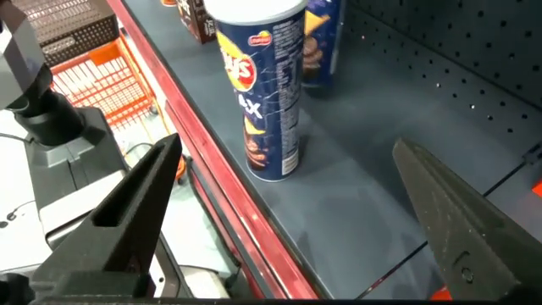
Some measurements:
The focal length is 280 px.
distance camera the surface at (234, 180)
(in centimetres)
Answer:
Approx. 34.4 cm.
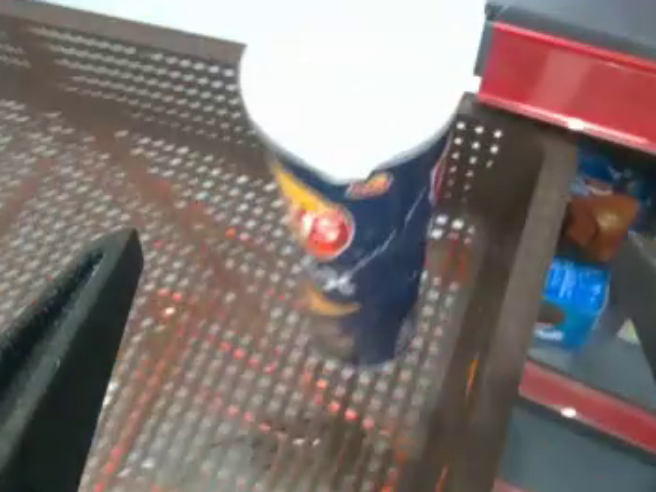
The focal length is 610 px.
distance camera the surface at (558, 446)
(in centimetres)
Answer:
Approx. 91.8 cm.
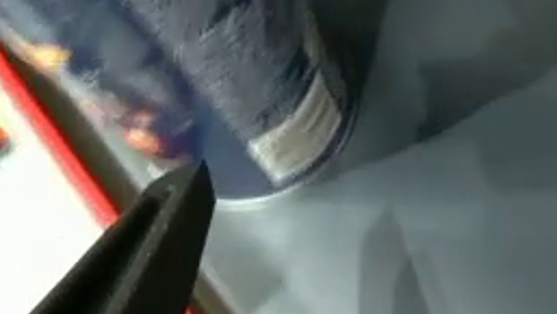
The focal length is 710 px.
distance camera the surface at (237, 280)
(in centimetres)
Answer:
Approx. 20.8 cm.
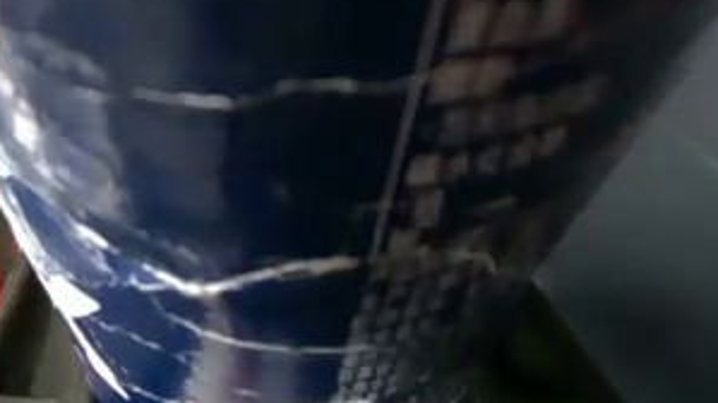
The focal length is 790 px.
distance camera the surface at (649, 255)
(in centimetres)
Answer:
Approx. 21.7 cm.
